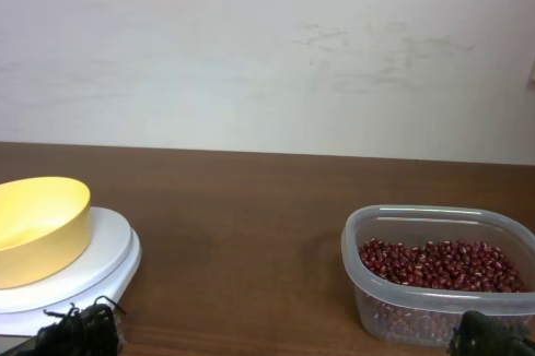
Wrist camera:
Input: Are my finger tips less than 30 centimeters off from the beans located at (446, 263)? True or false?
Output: True.
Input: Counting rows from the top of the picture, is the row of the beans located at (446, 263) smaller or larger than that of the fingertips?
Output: Smaller.
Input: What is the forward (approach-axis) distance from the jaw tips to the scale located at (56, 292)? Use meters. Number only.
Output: 0.151
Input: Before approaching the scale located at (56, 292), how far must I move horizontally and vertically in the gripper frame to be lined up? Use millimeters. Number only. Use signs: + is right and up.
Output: -187, -116
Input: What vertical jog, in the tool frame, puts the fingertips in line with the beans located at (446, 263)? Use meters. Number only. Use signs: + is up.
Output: -0.113
